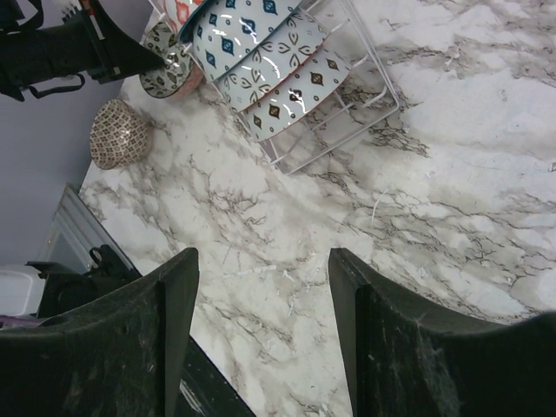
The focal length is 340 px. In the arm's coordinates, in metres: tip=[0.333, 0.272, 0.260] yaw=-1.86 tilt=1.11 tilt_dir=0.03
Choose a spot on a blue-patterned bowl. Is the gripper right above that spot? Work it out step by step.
Blue-patterned bowl: pixel (232, 26)
Where the gripper would land: (396, 252)
Gap right in the image ≈ -0.072 m
Gap up in the image ≈ 0.174 m
Image right, in the arm's axes = (cos(yaw), sin(yaw)) = (cos(-1.86), sin(-1.86)) = (-0.285, -0.958)
Image up, in the arm's axes = (-sin(yaw), cos(yaw)) = (0.958, -0.285)
Move = gap right × image right + gap up × image up = -0.072 × (-0.285, -0.958) + 0.174 × (0.958, -0.285) = (0.187, 0.019) m
Target = tip + move = (0.333, 0.272) + (0.187, 0.019) = (0.520, 0.291) m
Length of the move = √(0.187² + 0.019²) = 0.188 m
Lined up (within 0.02 m)? 0.188 ≥ 0.02, so no
